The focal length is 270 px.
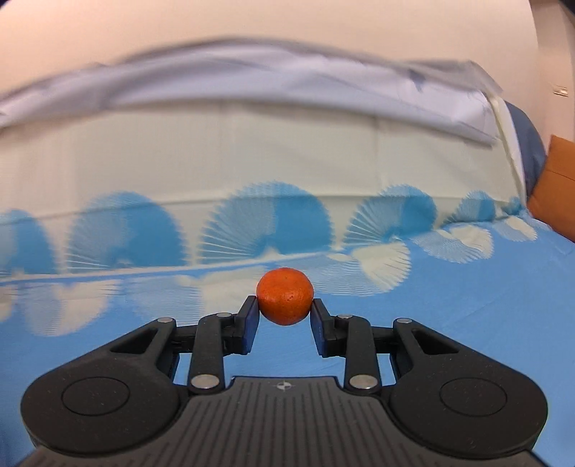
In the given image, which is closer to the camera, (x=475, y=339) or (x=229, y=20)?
(x=475, y=339)

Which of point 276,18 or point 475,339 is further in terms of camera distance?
point 276,18

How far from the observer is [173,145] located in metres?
0.447

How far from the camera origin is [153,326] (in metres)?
0.084

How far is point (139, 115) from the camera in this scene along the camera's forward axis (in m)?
0.413

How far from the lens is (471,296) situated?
39.0 centimetres

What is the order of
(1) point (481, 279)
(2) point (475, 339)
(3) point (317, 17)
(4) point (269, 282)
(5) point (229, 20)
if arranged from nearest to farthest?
1. (4) point (269, 282)
2. (2) point (475, 339)
3. (1) point (481, 279)
4. (5) point (229, 20)
5. (3) point (317, 17)

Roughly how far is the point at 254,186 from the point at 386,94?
1.185 ft

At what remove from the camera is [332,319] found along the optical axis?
105mm

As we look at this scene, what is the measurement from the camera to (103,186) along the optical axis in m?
0.427

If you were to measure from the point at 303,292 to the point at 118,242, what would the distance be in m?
0.474

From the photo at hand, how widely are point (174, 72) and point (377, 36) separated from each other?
555 millimetres

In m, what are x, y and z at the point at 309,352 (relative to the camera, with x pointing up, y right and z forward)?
(-0.146, 0.031, 0.333)

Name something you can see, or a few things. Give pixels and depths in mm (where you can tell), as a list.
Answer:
- orange mandarin (285, 296): 126 mm
- orange cushion (555, 187)
- pale bundled sheet (288, 86): 454 mm

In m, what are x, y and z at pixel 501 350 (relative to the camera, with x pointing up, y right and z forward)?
(-0.161, 0.319, 0.276)

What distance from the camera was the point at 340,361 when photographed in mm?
316

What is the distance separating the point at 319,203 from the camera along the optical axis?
537mm

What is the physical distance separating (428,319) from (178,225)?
46.9 centimetres
